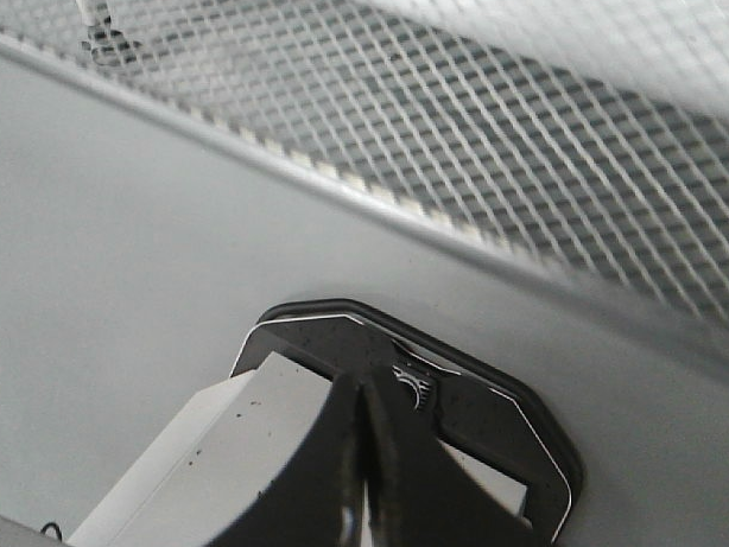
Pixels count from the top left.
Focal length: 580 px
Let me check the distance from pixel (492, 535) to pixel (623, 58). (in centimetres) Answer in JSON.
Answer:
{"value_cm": 18.1}
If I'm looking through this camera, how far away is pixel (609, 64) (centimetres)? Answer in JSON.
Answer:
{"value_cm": 19.9}
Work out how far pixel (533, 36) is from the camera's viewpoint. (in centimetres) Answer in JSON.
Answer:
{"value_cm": 20.5}
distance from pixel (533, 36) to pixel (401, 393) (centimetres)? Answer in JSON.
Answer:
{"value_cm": 15.5}
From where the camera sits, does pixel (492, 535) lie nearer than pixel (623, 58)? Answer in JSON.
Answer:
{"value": true}
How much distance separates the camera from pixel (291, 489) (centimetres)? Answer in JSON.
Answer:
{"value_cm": 7.5}
